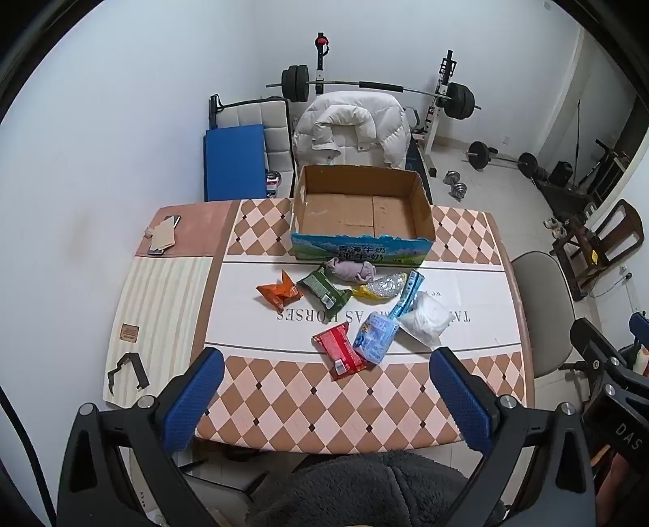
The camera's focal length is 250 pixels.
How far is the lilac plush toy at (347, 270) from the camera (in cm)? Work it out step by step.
Physical span ≈ 10.9 cm
Endpoints: (326, 267), (374, 274)
Span in pixels = √((374 - 326)² + (274 - 267)²) = 49 px
Depth = focal length · physical span / span in pixels = 250 · 10.9 / 49 = 55.6 cm
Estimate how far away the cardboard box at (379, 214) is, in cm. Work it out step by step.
Physical span ≈ 34.2 cm
Endpoints: (293, 210), (432, 217)
Span in pixels = √((432 - 293)² + (217 - 210)²) = 139 px
Depth = focal length · physical span / span in pixels = 250 · 34.2 / 139 = 61.5 cm
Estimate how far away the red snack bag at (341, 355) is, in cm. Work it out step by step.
Physical span ≈ 10.1 cm
Endpoints: (329, 328), (350, 374)
Span in pixels = √((350 - 329)² + (374 - 328)²) = 51 px
Depth = focal length · physical span / span in pixels = 250 · 10.1 / 51 = 49.5 cm
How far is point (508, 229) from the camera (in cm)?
155.4
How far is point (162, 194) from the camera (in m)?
0.722
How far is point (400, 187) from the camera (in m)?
0.667
